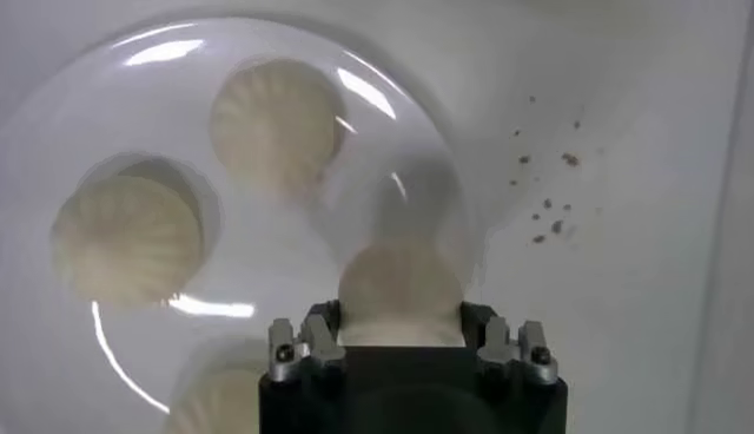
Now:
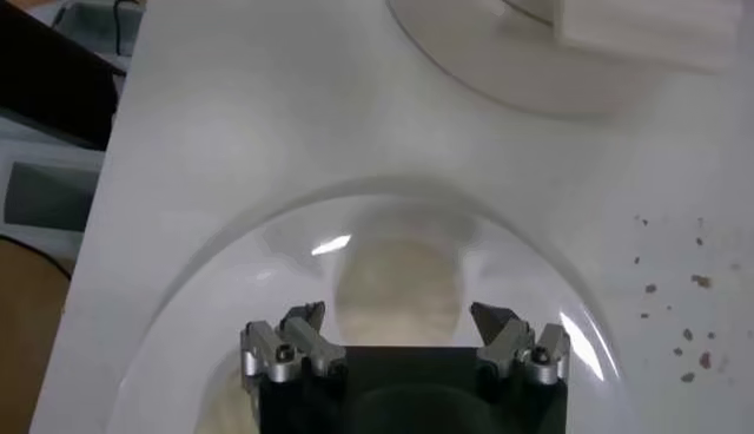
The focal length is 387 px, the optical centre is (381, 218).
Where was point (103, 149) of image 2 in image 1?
out of view
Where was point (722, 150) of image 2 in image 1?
[624, 46]
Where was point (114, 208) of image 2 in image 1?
out of view
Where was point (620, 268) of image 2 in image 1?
[503, 137]
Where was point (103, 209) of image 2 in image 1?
out of view
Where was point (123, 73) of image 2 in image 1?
out of view
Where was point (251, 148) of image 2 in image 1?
out of view
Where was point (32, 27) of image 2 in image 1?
out of view
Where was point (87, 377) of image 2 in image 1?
out of view
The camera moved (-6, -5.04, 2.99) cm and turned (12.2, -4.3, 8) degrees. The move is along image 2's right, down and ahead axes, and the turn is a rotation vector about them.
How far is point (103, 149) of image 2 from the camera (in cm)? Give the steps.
In image 1: out of view, so can't triangulate
Depth ≈ 75.4 cm
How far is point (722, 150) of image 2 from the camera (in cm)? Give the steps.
In image 1: (624, 46)
Lens distortion: small
With the camera's turn undone = (624, 46) rotated by (-12.2, 4.3, -8) degrees = (625, 99)
Disparity in x = 625 - 722 = -97 px
Pixels from centre = 625 - 381 = 244 px
Depth = (focal length * move right - pixels from centre * move ahead) / disparity = (387 * (-6) - 244 * 2.99) / (-97) = (-2322 - 729.56) / (-97) = -3051.56 / (-97) = 31.5 cm
